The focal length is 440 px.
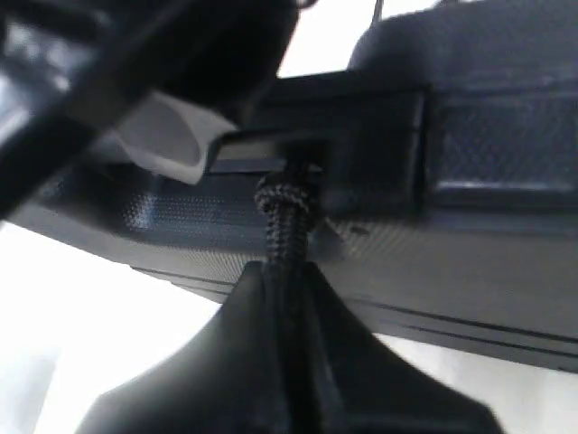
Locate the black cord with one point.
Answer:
[285,225]

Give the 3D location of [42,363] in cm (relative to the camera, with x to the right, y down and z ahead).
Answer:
(-25.5, 17.3, 46.9)

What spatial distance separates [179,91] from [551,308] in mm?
118

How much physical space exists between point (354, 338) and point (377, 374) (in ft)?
0.042

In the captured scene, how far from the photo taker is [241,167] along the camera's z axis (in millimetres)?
159

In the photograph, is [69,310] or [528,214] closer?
[528,214]

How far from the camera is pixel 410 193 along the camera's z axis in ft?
0.301

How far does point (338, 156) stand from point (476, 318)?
0.336 feet

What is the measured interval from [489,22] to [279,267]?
0.235ft

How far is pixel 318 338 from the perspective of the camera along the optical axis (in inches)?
3.07

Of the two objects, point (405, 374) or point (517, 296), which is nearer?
point (405, 374)

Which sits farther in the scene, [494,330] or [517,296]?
[494,330]

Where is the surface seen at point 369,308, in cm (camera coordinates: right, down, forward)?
(3.9, 5.2, 20.9)

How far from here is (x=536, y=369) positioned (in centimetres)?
24.6

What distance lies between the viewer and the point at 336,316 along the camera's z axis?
8.7 cm

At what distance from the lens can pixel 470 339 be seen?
0.213m

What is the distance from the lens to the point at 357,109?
105 mm

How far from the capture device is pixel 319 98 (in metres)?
0.112
